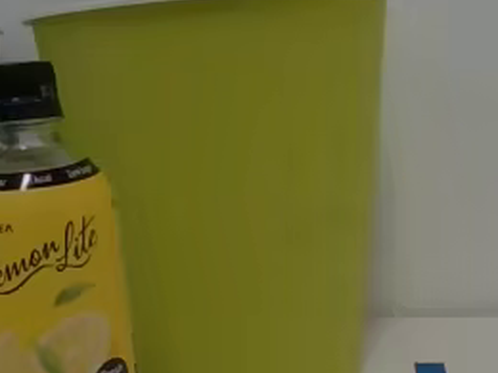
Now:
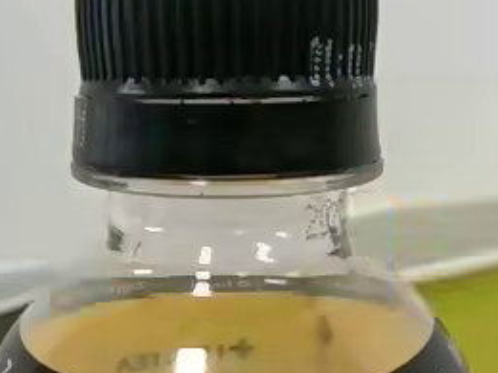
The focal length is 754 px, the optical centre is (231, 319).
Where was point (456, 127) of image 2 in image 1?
out of view
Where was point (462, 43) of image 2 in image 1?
out of view
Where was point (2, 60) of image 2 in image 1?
out of view
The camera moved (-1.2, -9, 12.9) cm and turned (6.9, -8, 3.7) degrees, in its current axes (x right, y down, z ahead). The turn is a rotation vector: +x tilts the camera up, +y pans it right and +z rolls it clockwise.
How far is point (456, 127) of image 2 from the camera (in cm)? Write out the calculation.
Match in image 1: out of view, so can't triangulate
Depth ≈ 38.0 cm
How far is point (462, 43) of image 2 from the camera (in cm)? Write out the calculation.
Match in image 1: out of view, so can't triangulate
Depth ≈ 36.8 cm
